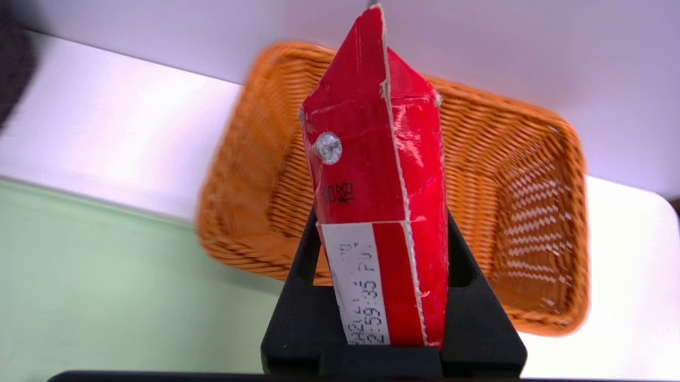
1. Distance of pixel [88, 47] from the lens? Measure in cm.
38 cm
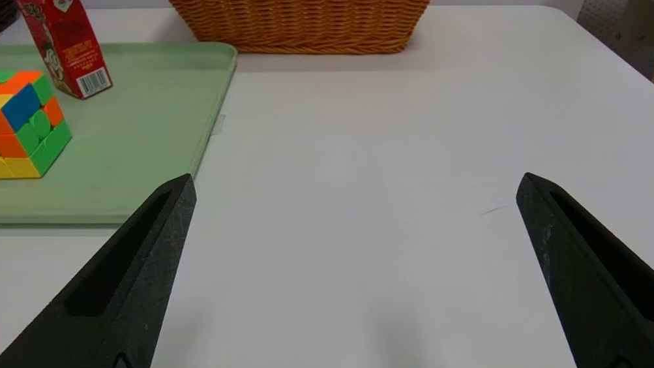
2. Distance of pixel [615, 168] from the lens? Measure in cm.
31 cm
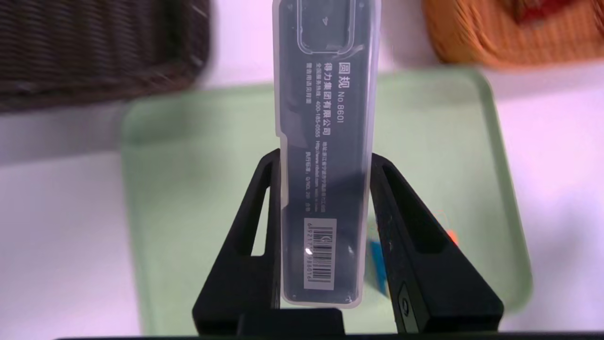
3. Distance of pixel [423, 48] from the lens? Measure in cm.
34 cm
